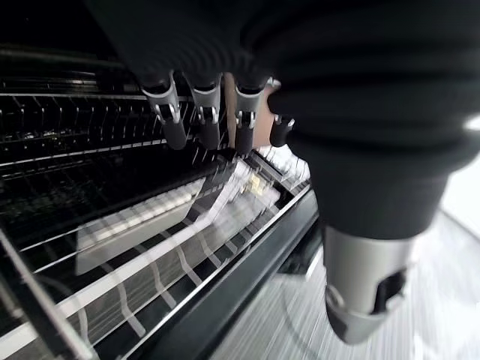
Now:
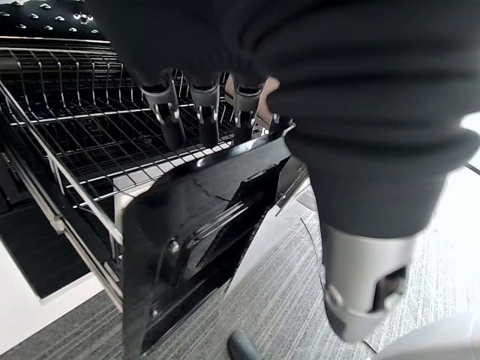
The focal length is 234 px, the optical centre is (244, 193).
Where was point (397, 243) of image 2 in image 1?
on the gripper
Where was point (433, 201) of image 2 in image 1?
on the gripper
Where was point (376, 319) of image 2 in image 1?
on the gripper
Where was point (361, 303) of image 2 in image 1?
on the gripper
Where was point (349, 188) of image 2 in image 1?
on the gripper
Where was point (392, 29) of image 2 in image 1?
on the gripper
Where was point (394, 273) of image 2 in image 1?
on the gripper
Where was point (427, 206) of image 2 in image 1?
on the gripper
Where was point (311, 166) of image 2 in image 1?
on the gripper
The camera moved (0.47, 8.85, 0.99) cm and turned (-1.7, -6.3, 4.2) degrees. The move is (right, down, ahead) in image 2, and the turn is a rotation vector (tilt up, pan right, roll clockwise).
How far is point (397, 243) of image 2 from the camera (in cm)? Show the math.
In image 1: it moves with the camera, so can't triangulate
Depth by eye ~ 6.9 cm
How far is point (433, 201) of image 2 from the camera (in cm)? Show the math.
In image 1: it moves with the camera, so can't triangulate
Depth by eye ~ 6.3 cm
